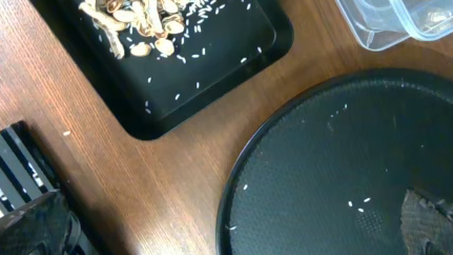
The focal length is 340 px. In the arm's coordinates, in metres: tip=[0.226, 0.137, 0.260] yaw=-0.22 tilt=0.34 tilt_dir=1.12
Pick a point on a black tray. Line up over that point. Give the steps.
Black tray: at (250, 34)
Spot straight below the gripper: (217, 88)
Offset right in the picture ≈ 0.034 m
Offset up in the picture ≈ 0.056 m
Picture right, in the arm's axes = (cos(yaw), sin(yaw)) = (cos(-0.22), sin(-0.22)) = (0.976, -0.218)
Picture up, in the arm's axes = (-sin(yaw), cos(yaw)) = (0.218, 0.976)
Move = offset right · picture right + offset up · picture up = 0.034 · (0.976, -0.218) + 0.056 · (0.218, 0.976) = (0.045, 0.047) m
New position = tip + move = (0.226, 0.137) + (0.045, 0.047) = (0.271, 0.184) m
Distance to move = √(0.045² + 0.047²) = 0.065 m
Lined up already (within 0.02 m)? 0.065 ≥ 0.02, so no
